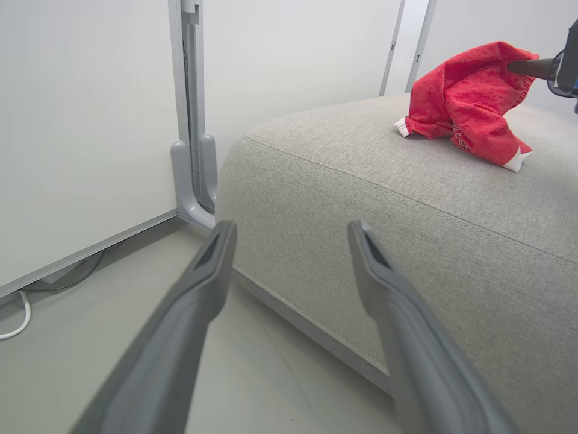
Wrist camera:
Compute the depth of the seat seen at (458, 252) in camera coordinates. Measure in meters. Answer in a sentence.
In this image, the depth of the seat seen at (458, 252) is roughly 0.264 meters.

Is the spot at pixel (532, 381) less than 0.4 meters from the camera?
yes

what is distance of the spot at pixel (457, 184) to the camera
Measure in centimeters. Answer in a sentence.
The camera is separated from the spot at pixel (457, 184) by 29.4 centimeters.

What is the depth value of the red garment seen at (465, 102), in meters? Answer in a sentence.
In this image, the depth of the red garment seen at (465, 102) is roughly 0.327 meters.

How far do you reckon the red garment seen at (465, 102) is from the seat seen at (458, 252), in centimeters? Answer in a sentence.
Between the red garment seen at (465, 102) and the seat seen at (458, 252), the distance is 18.6 centimeters.

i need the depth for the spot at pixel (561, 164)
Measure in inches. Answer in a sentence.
Seen from the camera, the spot at pixel (561, 164) lies at a depth of 13.8 inches.

